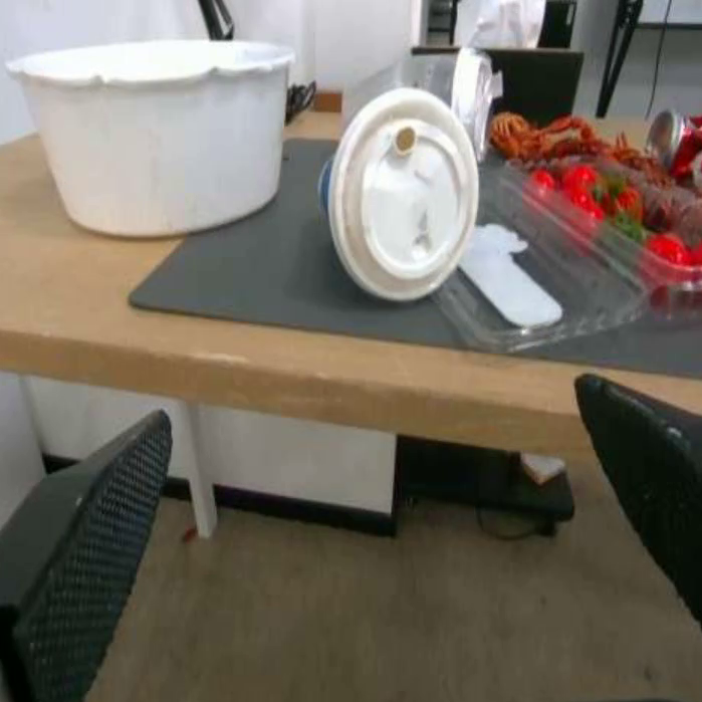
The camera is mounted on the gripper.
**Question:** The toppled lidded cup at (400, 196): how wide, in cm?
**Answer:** approximately 8.8cm

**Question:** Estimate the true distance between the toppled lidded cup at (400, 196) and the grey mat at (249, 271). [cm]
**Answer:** approximately 11.7cm

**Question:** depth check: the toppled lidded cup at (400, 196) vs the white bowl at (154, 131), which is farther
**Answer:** the white bowl

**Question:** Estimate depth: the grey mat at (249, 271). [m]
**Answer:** approximately 0.335m

